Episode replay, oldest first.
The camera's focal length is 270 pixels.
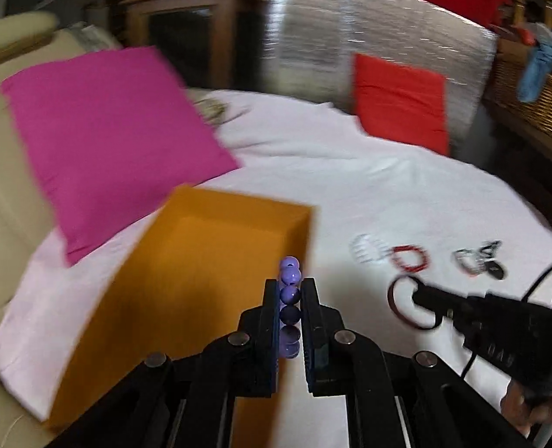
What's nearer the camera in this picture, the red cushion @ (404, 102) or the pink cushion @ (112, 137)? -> the pink cushion
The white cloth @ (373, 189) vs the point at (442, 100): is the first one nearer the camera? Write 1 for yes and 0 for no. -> 1
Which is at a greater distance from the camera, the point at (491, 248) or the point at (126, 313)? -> the point at (491, 248)
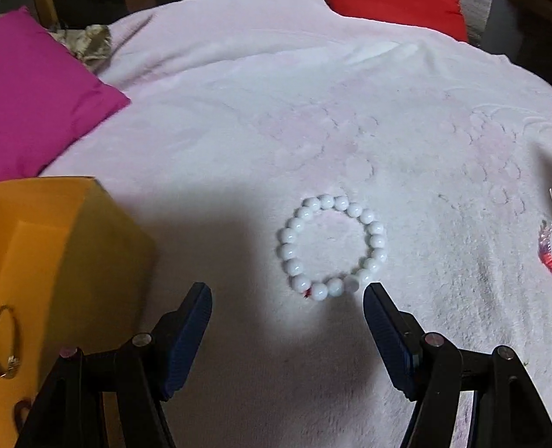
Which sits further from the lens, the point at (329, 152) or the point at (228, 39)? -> the point at (228, 39)
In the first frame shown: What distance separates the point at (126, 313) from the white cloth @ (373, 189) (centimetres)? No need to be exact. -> roughly 49 centimetres
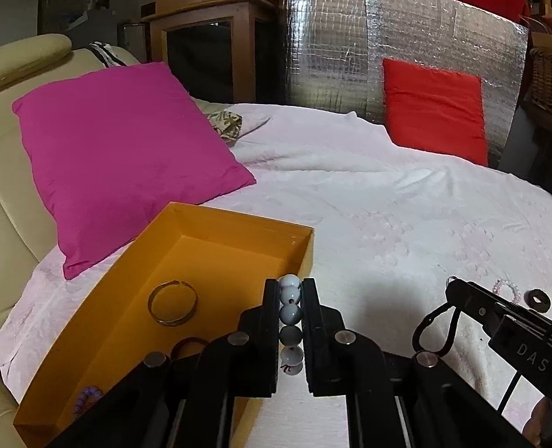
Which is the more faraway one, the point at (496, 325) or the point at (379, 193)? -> the point at (379, 193)
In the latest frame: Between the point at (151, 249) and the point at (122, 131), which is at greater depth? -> the point at (122, 131)
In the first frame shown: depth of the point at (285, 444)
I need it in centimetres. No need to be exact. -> roughly 19 centimetres
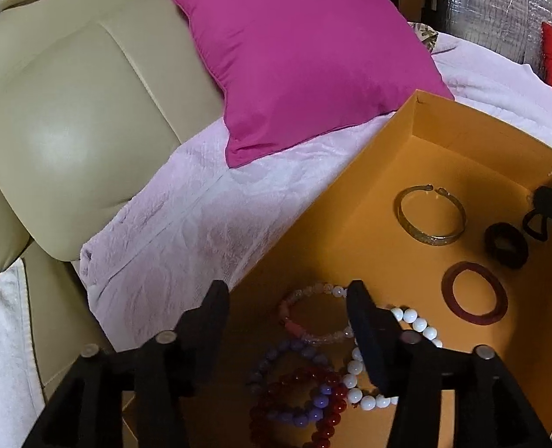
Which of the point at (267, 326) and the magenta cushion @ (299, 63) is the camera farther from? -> the magenta cushion @ (299, 63)
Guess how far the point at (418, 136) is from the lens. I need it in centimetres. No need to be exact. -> roughly 27 centimetres
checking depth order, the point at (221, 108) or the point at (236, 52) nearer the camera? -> the point at (236, 52)
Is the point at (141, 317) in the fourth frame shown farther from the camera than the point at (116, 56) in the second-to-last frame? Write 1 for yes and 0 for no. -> 0
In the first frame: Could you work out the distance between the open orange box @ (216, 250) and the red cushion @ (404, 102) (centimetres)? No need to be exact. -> roughly 89 centimetres
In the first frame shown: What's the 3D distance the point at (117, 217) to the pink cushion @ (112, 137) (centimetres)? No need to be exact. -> roughly 13 centimetres
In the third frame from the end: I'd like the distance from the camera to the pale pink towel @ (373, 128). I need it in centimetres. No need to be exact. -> roughly 20 centimetres
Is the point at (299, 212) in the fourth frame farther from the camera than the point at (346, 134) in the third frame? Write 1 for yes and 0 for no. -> 0
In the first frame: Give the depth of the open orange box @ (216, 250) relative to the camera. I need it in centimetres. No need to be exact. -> roughly 36 centimetres
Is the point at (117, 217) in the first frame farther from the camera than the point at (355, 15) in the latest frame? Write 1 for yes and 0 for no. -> 1
